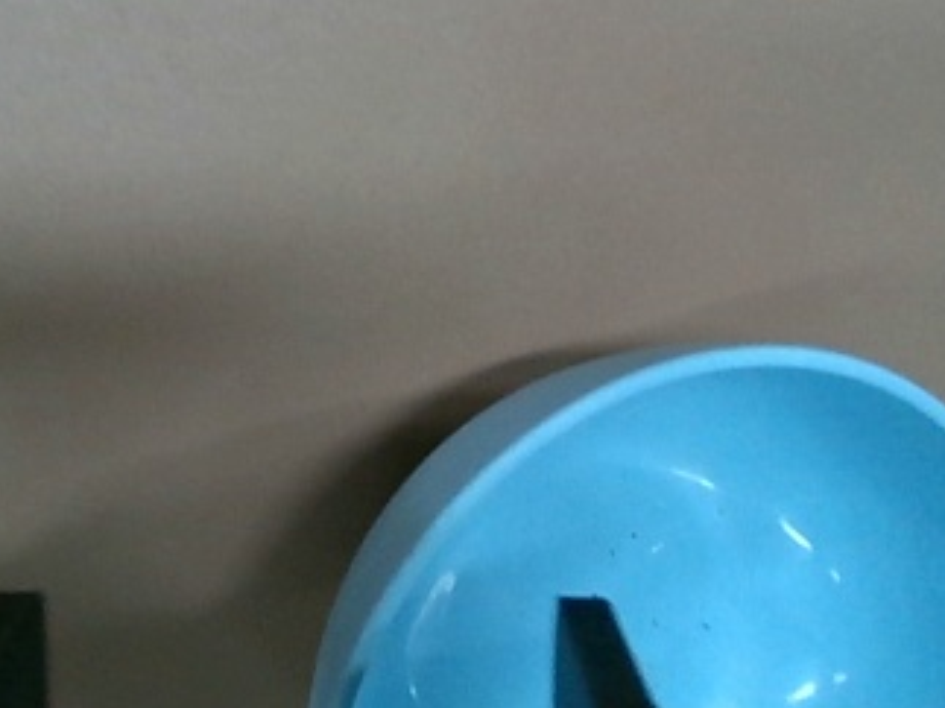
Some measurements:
1. Would the blue bowl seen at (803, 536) remain out ahead of the end effector after it moves 22 mm forward?
Yes.
2. How far is the blue bowl displaced sideways from the gripper fingers (mm)? Just the number. Use signs: + is right.
93
